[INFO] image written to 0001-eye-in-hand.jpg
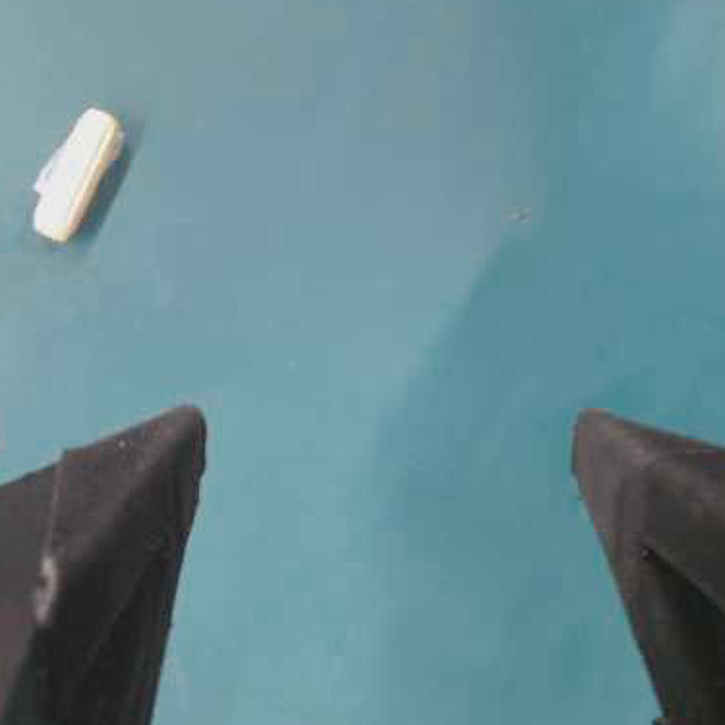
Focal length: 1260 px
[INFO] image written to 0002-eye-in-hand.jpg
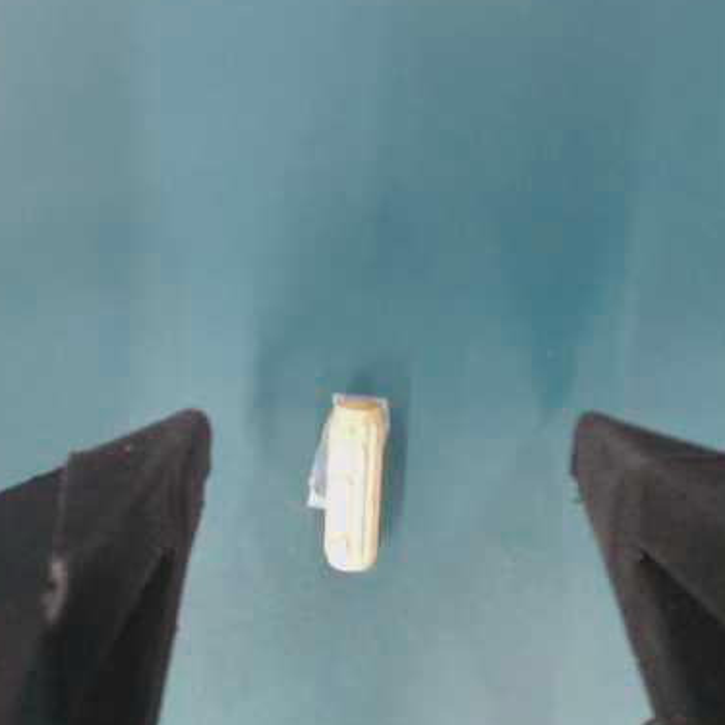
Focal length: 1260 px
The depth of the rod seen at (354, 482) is 15.3 cm.
